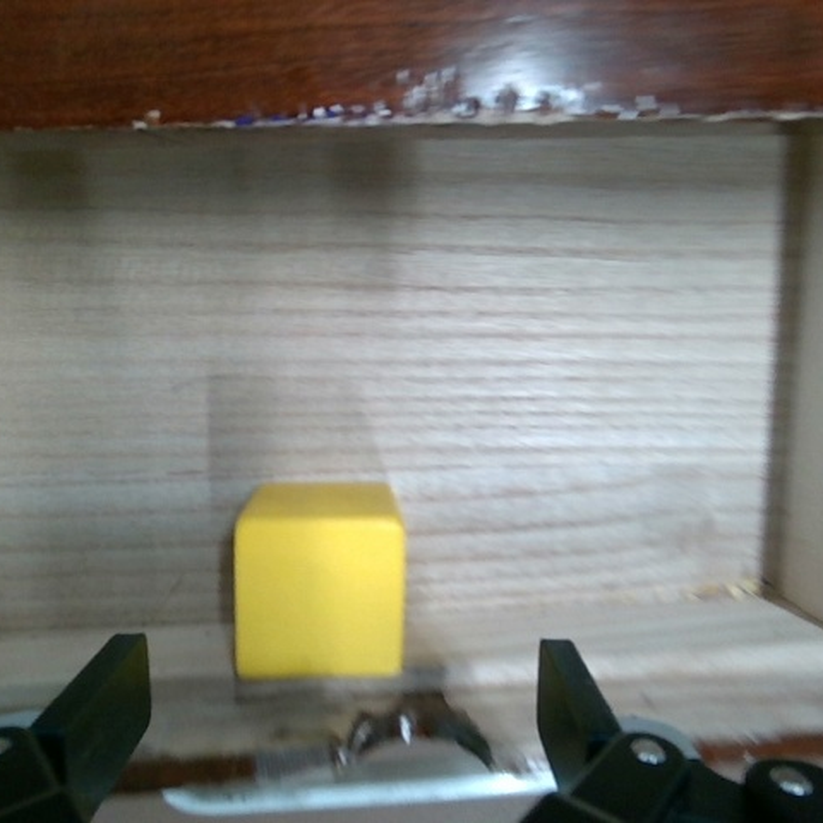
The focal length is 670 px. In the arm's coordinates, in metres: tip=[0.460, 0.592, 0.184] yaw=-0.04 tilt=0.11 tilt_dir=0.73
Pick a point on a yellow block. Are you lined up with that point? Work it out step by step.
Yellow block: at (318, 564)
Going straight down, the gripper lands at: (347, 611)
Offset right in the image ≈ -0.009 m
Offset up in the image ≈ 0.015 m
Image right, in the arm's axes = (cos(yaw), sin(yaw)) = (cos(-0.04), sin(-0.04)) = (0.999, -0.040)
Image up, in the arm's axes = (-sin(yaw), cos(yaw)) = (0.040, 0.999)
Move = offset right × image right + offset up × image up = -0.009 × (0.999, -0.040) + 0.015 × (0.040, 0.999) = (-0.008, 0.015) m
Goal = tip + move = (0.460, 0.592) + (-0.008, 0.015) = (0.452, 0.607) m
Length of the move = √((-0.008)² + 0.015²) = 0.017 m
Lined up (within 0.02 m)? 0.017 < 0.02, so yes
